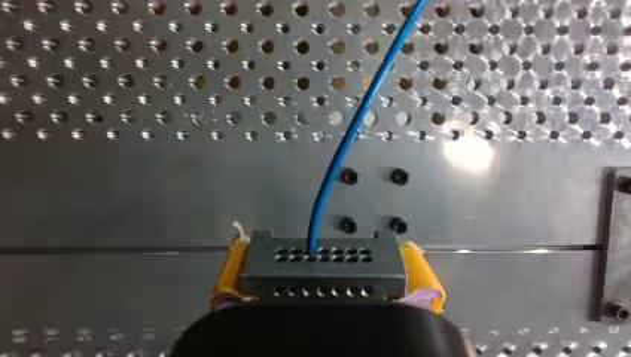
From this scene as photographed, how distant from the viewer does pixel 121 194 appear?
0.878 ft

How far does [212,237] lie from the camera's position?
0.898 ft

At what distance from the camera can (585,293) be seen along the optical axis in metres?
0.29

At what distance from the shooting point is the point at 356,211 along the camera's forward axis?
27.4 centimetres

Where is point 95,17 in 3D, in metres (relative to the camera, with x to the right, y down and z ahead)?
(-0.123, -0.097, 0.251)

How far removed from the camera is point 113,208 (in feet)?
0.88

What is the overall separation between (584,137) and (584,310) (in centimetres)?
11.1

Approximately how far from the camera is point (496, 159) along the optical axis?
0.890 ft

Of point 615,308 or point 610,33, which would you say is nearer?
point 610,33

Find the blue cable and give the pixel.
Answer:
[343,146]

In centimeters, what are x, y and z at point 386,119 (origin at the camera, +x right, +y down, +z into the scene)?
(4.1, -4.2, 26.5)

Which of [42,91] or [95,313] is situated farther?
[95,313]

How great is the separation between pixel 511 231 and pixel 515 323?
0.202ft

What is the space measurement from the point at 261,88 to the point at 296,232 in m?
0.09

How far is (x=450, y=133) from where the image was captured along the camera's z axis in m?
0.27

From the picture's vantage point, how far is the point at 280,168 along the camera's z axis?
0.880 feet

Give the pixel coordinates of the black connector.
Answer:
(323, 264)
